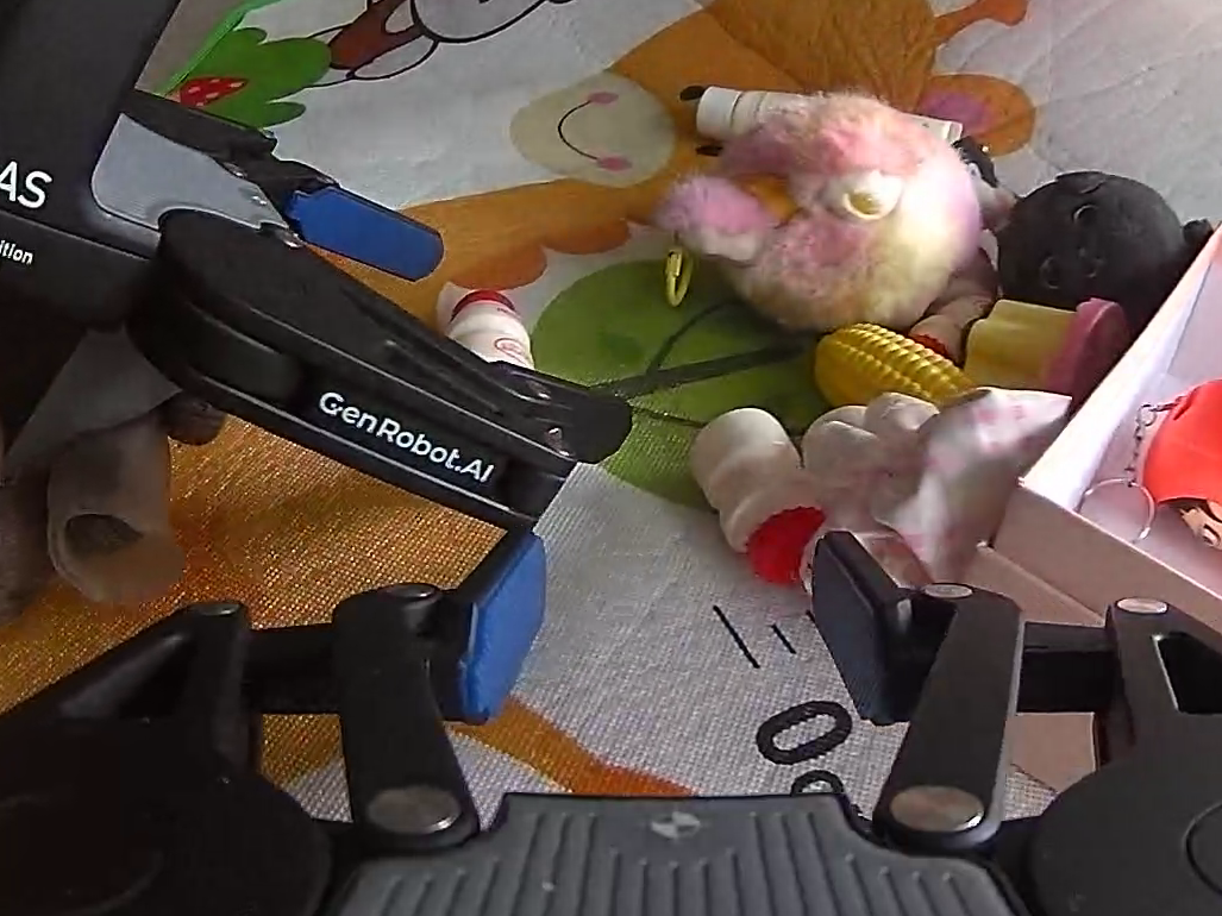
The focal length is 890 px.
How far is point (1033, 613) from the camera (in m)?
0.154
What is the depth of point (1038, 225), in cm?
27.7
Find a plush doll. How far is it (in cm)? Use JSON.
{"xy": [838, 215], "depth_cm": 25.6}
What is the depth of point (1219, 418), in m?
0.223
